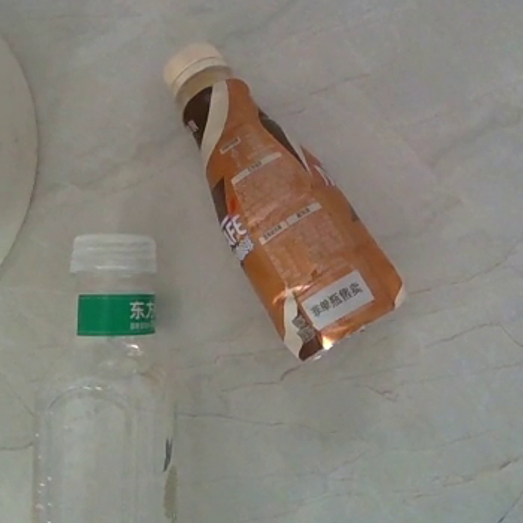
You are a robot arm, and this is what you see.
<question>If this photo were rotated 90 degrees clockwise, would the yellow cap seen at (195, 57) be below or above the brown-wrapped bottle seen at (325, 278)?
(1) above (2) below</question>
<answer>1</answer>
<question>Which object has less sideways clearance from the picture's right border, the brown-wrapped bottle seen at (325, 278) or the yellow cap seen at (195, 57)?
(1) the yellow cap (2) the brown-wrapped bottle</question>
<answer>2</answer>
